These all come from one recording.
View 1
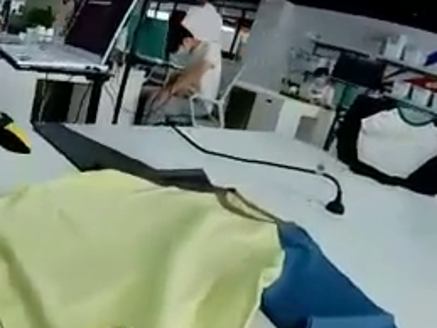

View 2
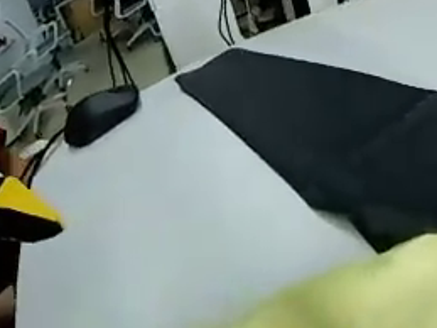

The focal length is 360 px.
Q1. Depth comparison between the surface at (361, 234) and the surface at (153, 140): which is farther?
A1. the surface at (153, 140)

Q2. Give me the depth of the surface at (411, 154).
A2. 19.0 centimetres

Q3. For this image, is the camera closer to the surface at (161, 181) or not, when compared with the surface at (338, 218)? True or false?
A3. false

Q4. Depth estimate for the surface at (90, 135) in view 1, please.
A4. 72.3 centimetres

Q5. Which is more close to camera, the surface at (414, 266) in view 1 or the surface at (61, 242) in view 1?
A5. the surface at (61, 242) in view 1

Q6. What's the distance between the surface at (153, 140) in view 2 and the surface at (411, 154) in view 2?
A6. 21.7 centimetres

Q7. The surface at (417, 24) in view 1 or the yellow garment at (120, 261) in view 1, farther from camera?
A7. the surface at (417, 24) in view 1

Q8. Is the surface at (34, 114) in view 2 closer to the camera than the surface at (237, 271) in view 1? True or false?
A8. false

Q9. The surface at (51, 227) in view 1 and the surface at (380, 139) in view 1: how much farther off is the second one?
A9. 83.3 centimetres

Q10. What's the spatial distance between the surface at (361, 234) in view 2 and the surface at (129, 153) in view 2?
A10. 22.3 centimetres

